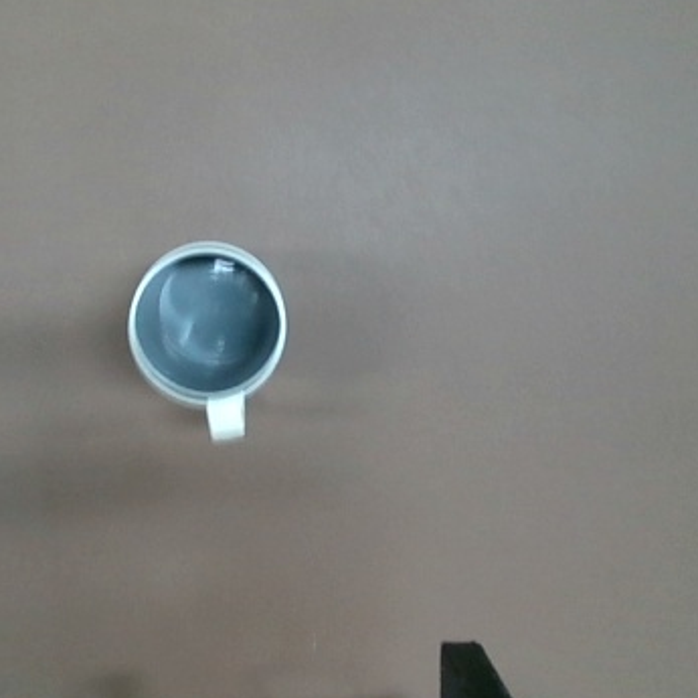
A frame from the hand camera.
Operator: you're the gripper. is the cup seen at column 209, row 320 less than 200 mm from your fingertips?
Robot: Nope.
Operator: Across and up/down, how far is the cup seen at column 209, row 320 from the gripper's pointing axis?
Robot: Left 19 mm, then up 54 mm.
